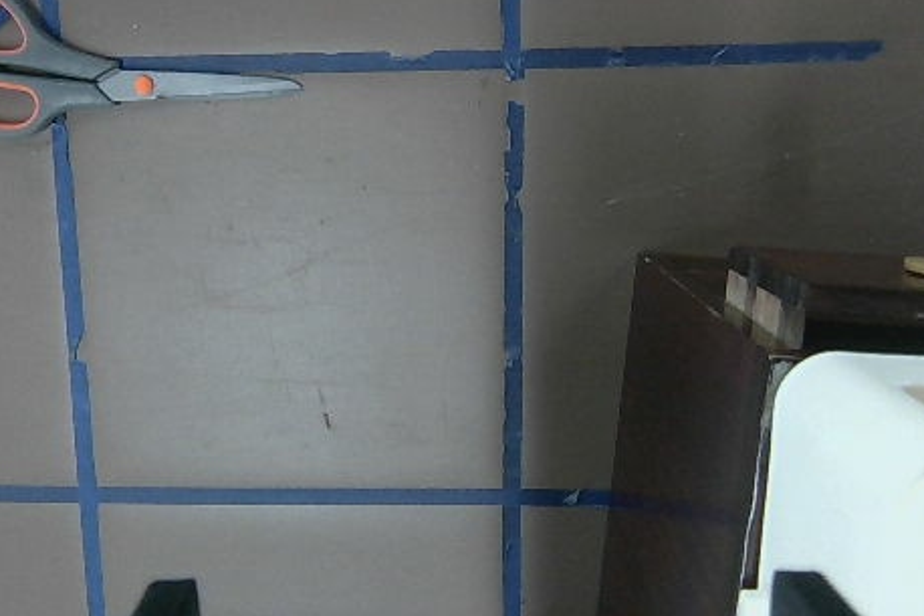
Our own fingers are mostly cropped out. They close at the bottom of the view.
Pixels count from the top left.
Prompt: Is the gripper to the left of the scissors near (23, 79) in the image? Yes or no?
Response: No.

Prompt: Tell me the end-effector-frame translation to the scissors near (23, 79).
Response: Left by 21.3 cm, up by 11.9 cm, forward by 34.1 cm.

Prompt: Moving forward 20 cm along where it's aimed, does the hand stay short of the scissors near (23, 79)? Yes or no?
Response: Yes.

